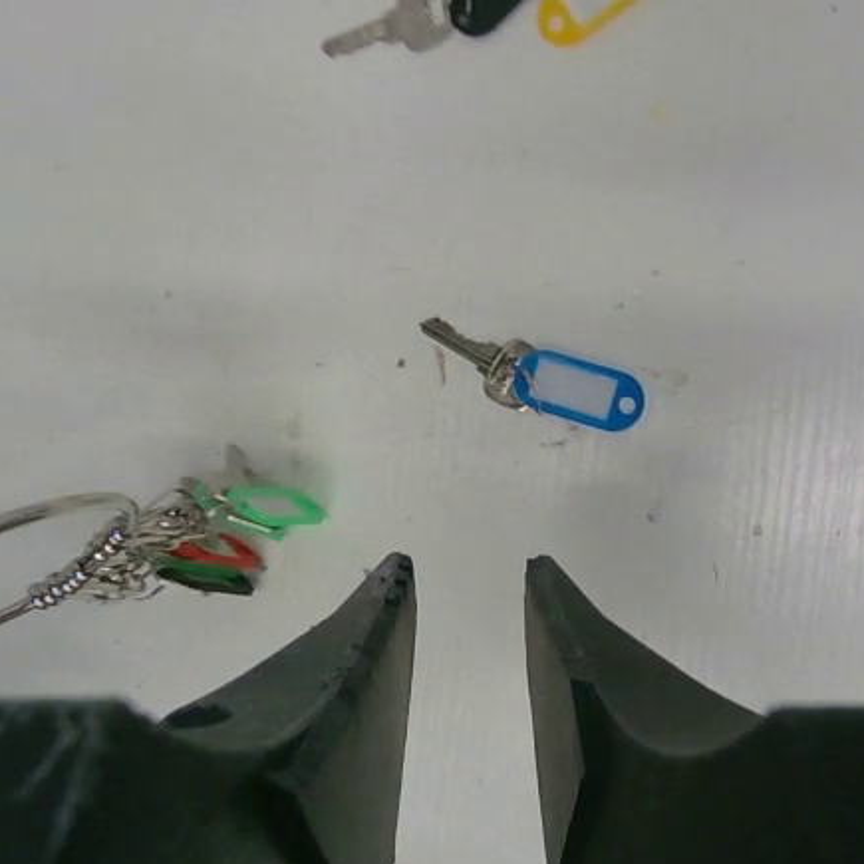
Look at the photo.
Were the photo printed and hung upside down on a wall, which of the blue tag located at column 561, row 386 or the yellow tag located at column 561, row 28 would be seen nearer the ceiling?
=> the blue tag
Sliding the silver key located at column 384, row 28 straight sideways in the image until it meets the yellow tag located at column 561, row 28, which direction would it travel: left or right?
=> right
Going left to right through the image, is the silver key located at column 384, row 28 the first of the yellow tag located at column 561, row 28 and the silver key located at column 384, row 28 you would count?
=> yes
